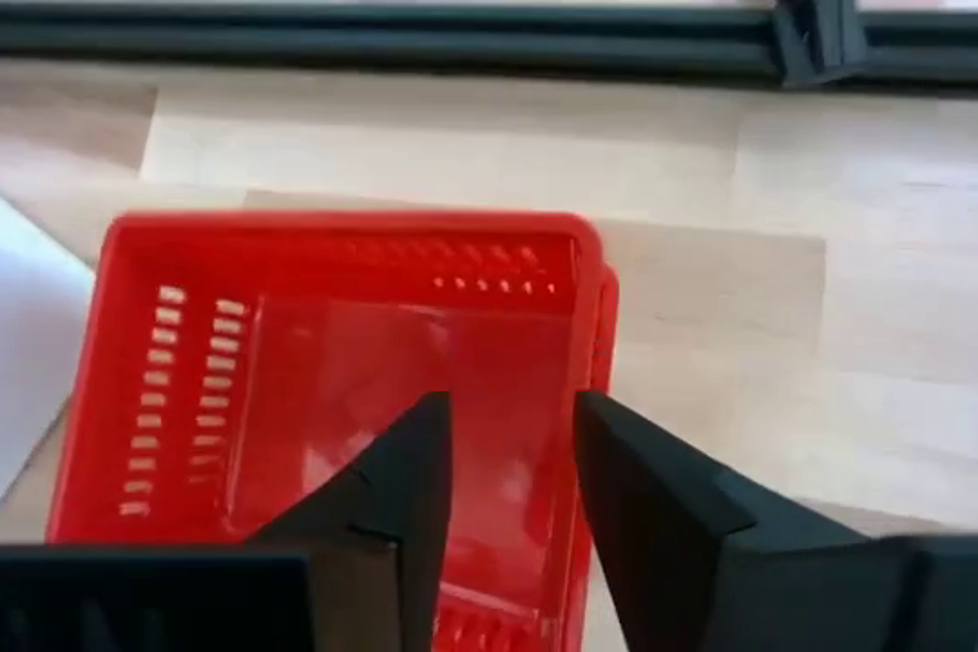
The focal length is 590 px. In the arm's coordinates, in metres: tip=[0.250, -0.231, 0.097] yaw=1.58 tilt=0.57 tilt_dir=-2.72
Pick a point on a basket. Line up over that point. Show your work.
Basket: at (330, 379)
Spot straight below the gripper: (573, 422)
Offset right in the picture ≈ -0.093 m
Offset up in the picture ≈ 0.015 m
Picture right, in the arm's axes = (cos(yaw), sin(yaw)) = (cos(1.58), sin(1.58)) = (-0.009, 1.000)
Picture up, in the arm's axes = (-sin(yaw), cos(yaw)) = (-1.000, -0.009)
Move = offset right × picture right + offset up × picture up = -0.093 × (-0.009, 1.000) + 0.015 × (-1.000, -0.009) = (-0.014, -0.093) m
New position = tip + move = (0.250, -0.231) + (-0.014, -0.093) = (0.236, -0.324) m
Length of the move = √((-0.014)² + (-0.093)²) = 0.094 m
Lined up before moving (within 0.02 m)? 0.094 ≥ 0.02, so no
